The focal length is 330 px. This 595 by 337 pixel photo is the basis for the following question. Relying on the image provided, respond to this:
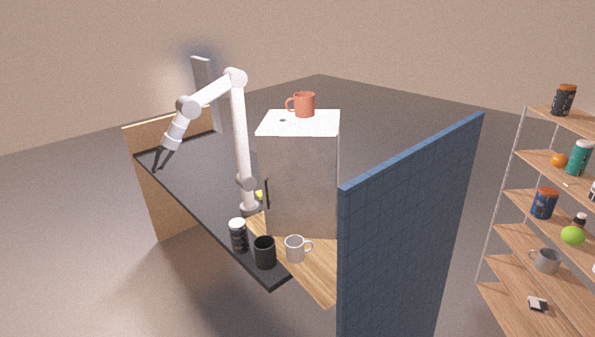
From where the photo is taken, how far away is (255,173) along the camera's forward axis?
1931 mm

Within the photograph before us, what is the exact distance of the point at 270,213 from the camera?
1.375 metres

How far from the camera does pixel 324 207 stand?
4.337 feet

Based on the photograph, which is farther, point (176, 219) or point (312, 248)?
point (176, 219)

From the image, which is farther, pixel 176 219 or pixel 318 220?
pixel 176 219

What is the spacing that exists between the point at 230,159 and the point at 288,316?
101.3cm

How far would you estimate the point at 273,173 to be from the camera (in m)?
1.278

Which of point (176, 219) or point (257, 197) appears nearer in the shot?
point (257, 197)

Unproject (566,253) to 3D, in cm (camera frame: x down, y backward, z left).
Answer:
(34.5, -136.0, -109.8)

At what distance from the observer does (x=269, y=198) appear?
52.69 inches

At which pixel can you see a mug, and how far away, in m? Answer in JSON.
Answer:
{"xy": [298, 252], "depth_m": 1.263}

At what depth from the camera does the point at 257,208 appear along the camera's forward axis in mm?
1576

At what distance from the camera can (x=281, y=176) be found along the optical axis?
4.201 ft

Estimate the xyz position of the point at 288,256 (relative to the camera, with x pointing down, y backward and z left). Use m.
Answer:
(0.338, -1.281, 0.034)

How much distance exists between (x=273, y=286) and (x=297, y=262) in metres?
0.135

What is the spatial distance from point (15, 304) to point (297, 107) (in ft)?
7.518

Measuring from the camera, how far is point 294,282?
2197 mm

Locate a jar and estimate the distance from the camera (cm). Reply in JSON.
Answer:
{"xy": [238, 236], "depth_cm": 129.6}

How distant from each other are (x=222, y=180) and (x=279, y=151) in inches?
29.80
